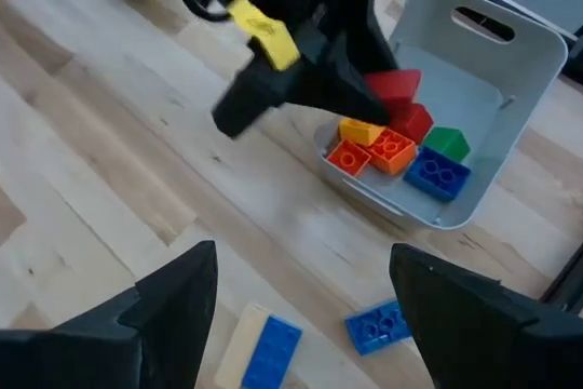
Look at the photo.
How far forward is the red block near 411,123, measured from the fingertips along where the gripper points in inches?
About 10 inches.
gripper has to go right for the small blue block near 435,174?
Yes.
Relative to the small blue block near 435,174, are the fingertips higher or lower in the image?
Lower.
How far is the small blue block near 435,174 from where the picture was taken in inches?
About 13 inches.
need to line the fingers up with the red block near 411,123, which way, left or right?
Right.
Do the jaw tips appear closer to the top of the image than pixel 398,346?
Yes.
